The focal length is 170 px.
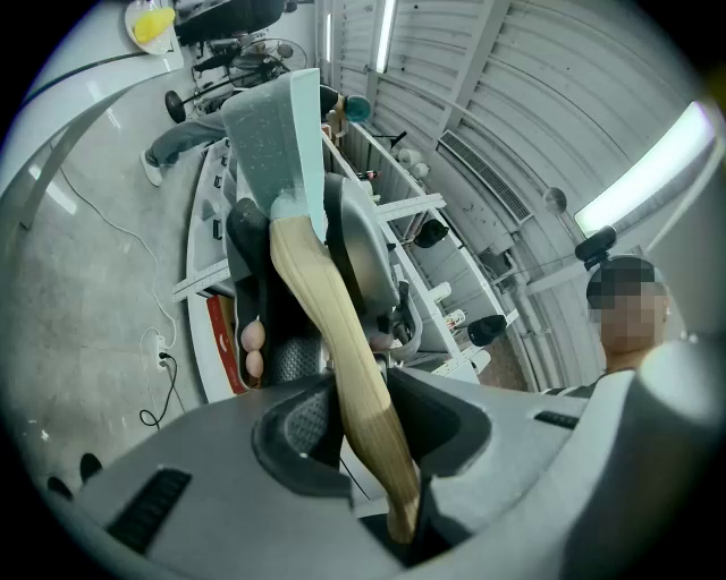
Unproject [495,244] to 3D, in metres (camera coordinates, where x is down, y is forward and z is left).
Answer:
(-0.427, 1.414, -1.259)

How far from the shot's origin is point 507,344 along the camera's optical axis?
154.4cm

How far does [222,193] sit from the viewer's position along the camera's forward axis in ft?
2.94

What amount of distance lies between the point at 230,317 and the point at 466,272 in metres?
1.54

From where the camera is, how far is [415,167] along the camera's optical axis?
4.432 ft

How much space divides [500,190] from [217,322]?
7.774 feet

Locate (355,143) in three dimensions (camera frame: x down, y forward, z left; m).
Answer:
(-1.714, 1.674, 0.119)

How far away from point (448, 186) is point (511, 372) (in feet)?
7.19

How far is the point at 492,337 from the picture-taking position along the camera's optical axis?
2.481ft

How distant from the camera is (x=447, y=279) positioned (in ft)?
4.17

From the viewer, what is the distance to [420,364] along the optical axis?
1.13 metres

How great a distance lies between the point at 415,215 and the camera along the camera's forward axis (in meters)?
1.29

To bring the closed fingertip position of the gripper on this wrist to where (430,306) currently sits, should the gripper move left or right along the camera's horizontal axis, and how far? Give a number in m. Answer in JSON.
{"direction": "right", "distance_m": 0.340}

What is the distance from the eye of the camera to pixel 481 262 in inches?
66.17

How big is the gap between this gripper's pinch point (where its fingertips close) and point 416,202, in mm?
1245

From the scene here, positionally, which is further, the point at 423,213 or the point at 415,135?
the point at 415,135

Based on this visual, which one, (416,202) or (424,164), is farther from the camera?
(424,164)

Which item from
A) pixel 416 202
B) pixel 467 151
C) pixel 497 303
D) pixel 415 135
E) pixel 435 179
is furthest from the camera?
pixel 415 135

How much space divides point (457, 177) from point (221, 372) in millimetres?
2514

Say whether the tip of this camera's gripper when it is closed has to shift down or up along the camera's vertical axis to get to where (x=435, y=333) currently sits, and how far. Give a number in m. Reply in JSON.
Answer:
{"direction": "down", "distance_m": 0.204}

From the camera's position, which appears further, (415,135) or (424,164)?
(415,135)

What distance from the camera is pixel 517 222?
1148 millimetres

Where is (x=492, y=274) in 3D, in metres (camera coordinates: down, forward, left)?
(-0.140, 1.584, -1.354)

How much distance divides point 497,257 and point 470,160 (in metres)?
1.02

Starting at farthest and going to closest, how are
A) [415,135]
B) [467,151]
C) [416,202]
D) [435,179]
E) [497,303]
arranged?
[415,135] > [435,179] > [467,151] > [416,202] > [497,303]

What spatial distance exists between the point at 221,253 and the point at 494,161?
2546 mm

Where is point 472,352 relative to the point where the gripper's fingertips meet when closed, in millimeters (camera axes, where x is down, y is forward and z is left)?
(292, 681, -556)
